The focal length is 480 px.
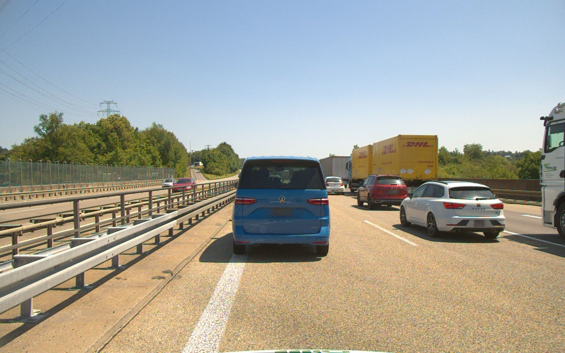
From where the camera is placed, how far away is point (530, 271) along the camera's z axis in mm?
7900

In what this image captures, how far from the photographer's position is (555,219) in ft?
42.0

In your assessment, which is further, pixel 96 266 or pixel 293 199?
pixel 293 199

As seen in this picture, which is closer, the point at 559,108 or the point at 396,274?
the point at 396,274

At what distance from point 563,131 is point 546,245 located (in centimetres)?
325

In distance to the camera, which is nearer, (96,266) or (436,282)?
(96,266)

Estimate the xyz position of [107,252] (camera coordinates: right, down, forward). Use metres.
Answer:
(-2.27, 0.95, 6.00)

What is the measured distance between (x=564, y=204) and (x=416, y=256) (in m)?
5.69

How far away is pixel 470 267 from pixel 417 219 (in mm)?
5609

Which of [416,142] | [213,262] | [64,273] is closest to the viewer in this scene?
[64,273]

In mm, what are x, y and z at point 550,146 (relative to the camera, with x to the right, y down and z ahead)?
(7255, -705, 13098)

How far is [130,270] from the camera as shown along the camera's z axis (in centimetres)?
714

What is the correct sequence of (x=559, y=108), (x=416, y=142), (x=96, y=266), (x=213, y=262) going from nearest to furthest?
1. (x=96, y=266)
2. (x=213, y=262)
3. (x=559, y=108)
4. (x=416, y=142)

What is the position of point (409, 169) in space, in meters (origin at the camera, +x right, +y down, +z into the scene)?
(7.70, -0.24, 29.90)

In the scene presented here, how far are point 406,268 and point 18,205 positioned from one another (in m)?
5.89

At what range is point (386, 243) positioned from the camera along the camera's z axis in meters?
11.0

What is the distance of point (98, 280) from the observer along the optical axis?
21.2 feet

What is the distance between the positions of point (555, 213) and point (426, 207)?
3404 millimetres

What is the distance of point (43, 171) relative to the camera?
4981 cm

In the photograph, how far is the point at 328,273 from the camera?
7.61m

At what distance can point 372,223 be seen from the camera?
15.8m

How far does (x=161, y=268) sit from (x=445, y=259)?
202 inches

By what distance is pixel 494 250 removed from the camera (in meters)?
10.2
